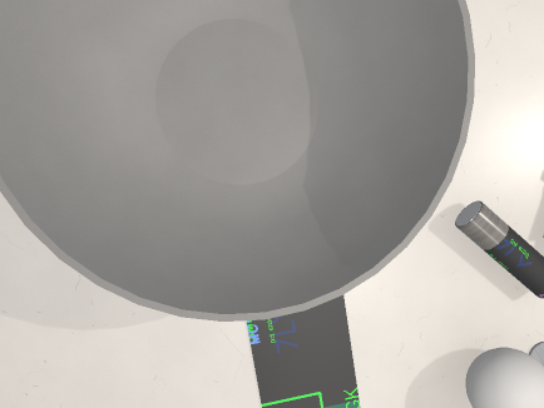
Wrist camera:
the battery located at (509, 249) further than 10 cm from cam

Yep

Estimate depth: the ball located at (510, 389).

About 19.1 cm.

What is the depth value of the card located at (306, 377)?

Its depth is about 22.3 cm.

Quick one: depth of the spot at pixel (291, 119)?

Around 21.4 cm.

